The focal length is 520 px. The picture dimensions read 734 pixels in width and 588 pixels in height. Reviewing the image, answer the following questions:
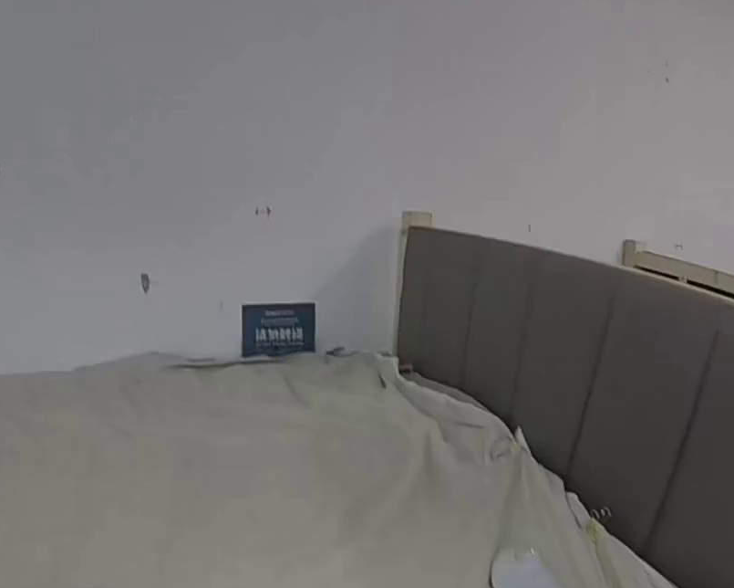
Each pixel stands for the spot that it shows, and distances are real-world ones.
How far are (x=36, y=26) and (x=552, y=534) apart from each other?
1.31 metres

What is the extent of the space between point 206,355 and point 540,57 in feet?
4.02

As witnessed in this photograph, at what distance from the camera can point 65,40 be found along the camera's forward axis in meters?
0.94

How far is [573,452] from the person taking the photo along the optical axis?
642 mm

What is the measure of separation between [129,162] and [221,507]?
811 millimetres

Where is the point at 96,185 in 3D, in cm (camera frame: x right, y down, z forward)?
(-57.0, -25.8, 101.8)

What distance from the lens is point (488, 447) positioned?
73.4 cm

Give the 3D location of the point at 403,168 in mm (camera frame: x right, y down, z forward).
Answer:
(100, -305, 1279)

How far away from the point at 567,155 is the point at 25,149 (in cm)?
140.6

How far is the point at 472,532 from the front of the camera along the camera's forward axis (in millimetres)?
548

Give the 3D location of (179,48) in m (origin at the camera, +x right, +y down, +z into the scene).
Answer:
(-0.371, -0.563, 1.040)

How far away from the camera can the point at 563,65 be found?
1.41m

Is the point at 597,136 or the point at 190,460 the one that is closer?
the point at 190,460

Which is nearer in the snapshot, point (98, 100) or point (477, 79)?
point (98, 100)

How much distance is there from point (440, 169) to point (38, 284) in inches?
39.66

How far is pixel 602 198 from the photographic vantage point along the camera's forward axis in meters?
1.53

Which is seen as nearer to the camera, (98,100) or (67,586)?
(67,586)

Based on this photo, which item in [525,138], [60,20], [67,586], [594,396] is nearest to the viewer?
[67,586]

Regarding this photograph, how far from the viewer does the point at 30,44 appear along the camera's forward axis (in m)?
0.91

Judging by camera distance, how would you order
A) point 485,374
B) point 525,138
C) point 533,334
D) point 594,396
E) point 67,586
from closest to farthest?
1. point 67,586
2. point 594,396
3. point 533,334
4. point 485,374
5. point 525,138

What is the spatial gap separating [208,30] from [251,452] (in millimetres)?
919

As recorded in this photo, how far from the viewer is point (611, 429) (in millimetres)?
587

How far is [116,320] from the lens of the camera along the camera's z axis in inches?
42.38
